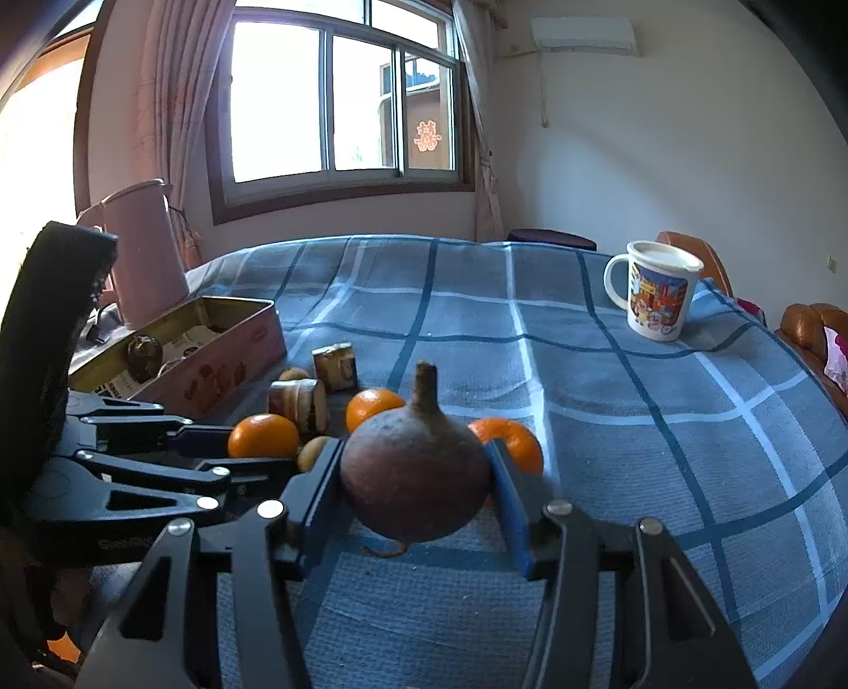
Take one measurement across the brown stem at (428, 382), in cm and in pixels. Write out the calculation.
True span ≈ 1.5 cm
Edge pixels: (424, 411), (431, 364)
Span in the image = sqrt((431 - 424)^2 + (411 - 364)^2) = 48 px
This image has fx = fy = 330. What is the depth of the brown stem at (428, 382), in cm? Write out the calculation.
Depth = focal length * true span / span in the image = 330 * 1.5 / 48 = 10.3 cm
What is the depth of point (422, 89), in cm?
165.3
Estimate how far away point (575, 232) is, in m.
2.101
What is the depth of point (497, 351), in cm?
27.4
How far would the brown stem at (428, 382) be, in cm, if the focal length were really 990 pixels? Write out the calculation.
Depth = focal length * true span / span in the image = 990 * 1.5 / 48 = 30.9 cm
